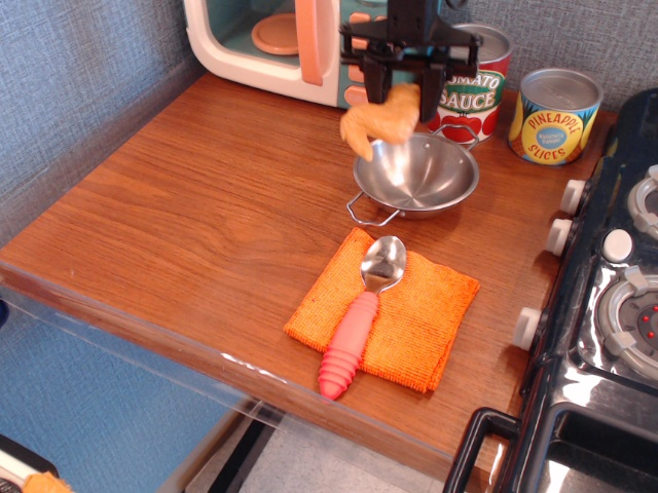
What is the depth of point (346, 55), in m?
0.474
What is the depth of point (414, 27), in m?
0.433
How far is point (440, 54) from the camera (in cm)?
44.8
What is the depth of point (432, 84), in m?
0.457
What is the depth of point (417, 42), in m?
0.440
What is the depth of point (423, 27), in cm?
43.1
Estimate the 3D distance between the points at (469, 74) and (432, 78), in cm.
2.7
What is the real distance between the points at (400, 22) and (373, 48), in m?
0.034
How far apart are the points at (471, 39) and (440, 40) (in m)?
0.021
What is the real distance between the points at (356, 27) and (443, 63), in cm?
7.1
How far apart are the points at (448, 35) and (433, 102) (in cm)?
4.9
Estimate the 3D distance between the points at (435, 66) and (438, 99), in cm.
2.7
